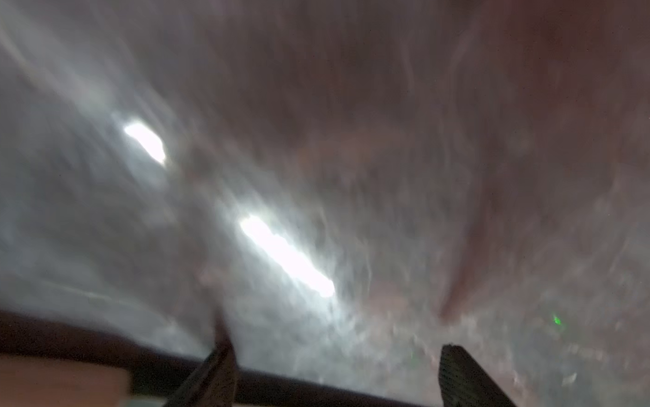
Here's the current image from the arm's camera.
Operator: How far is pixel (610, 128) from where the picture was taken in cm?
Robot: 6.8 centimeters
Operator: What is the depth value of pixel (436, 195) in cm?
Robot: 7.4 centimeters
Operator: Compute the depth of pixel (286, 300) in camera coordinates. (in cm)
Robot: 8.9 centimeters
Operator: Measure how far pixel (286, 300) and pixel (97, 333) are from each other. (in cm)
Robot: 5.2 centimeters
